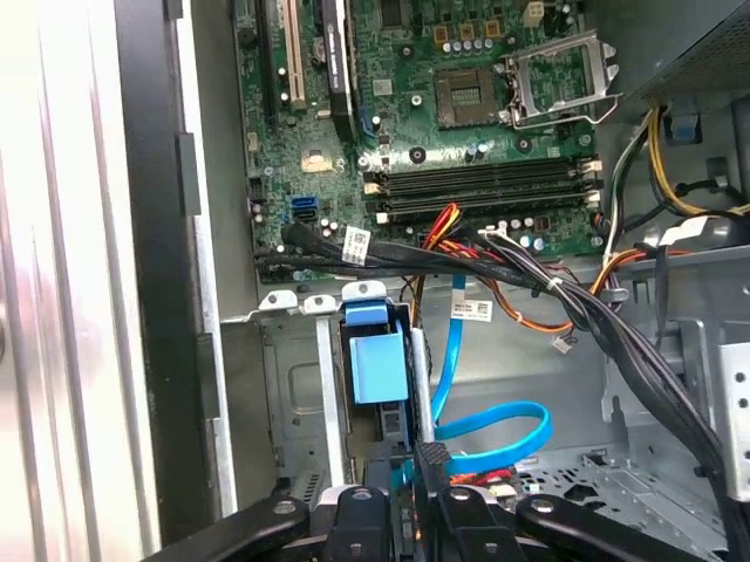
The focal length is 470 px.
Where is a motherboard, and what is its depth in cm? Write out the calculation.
Pixel: (445, 105)
Endpoints: (246, 141), (594, 141)
Size in pixels = 594 - 246 = 348 px
Physical size: about 24.3 cm
Depth = focal length * physical size / size in pixels = 470 * 24.3 / 348 = 32.8 cm
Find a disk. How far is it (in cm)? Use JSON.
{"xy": [379, 365], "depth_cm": 18.4}
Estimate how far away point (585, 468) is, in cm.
31.9
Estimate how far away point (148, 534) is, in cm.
34.1
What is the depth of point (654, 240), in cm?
32.9
